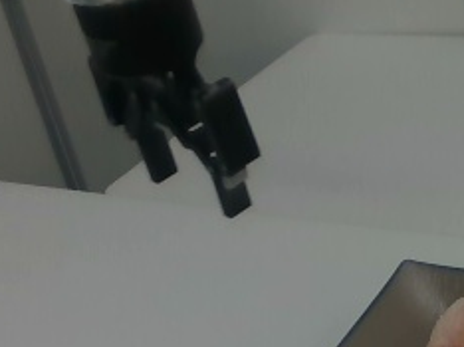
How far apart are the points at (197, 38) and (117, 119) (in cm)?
12.1
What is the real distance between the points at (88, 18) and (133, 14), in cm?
3.2
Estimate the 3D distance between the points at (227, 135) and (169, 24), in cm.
7.9
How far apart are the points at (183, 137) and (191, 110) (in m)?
0.020
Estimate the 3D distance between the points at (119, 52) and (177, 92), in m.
0.045
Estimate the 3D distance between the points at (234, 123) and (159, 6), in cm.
8.8
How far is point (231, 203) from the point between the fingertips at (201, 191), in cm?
5.1
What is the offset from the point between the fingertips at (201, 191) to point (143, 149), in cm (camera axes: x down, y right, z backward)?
-3.1, -4.3, -0.6
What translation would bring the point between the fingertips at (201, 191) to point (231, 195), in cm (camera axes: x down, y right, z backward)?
0.7, 2.8, 4.8
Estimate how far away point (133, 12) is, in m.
0.756
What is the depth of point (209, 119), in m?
0.780
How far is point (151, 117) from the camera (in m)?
0.842
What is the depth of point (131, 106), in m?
0.840
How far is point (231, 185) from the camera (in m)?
0.824
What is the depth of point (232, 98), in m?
0.785
